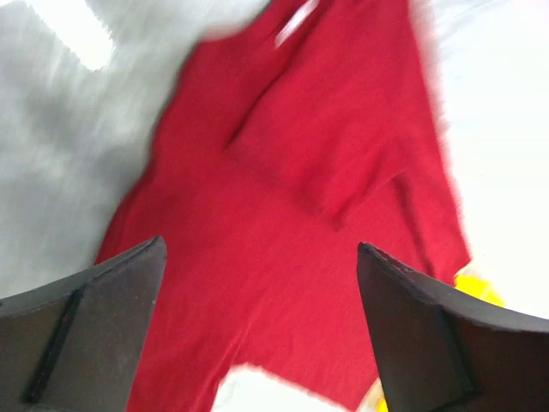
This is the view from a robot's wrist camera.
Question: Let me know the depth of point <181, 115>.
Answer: ~22.6 cm

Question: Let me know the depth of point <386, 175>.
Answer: ~38.5 cm

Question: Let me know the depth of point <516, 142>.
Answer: ~58.4 cm

